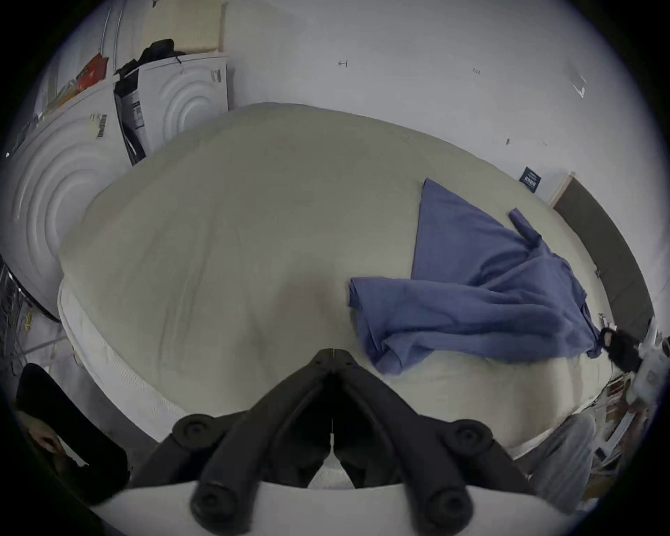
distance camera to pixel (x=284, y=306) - 17.8 centimetres
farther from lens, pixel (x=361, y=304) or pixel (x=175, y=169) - pixel (x=175, y=169)
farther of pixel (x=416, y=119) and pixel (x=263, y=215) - pixel (x=416, y=119)
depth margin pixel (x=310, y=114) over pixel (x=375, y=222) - 37.7 centimetres
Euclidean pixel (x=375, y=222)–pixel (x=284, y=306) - 16.2 centimetres
